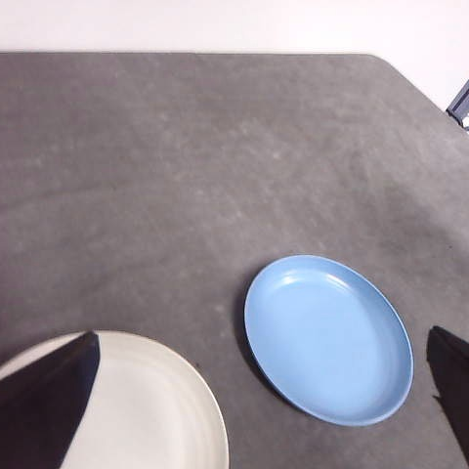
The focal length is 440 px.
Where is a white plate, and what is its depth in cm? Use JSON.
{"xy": [152, 414], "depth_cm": 38.1}
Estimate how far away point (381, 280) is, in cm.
60.2
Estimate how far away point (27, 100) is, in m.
0.575
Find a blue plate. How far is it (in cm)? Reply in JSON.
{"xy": [330, 344], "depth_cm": 49.0}
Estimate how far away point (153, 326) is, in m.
0.438
